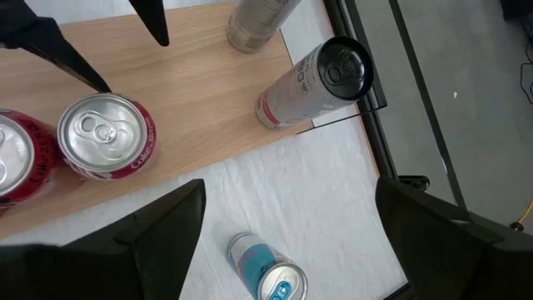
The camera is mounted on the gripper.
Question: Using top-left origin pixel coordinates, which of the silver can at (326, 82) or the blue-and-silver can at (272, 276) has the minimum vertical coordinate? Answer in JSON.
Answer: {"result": "the silver can"}

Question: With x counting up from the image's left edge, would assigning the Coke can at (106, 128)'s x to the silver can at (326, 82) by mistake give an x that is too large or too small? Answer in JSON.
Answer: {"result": "too small"}

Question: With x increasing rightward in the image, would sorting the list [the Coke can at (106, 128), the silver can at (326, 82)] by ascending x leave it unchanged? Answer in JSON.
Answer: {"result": "yes"}

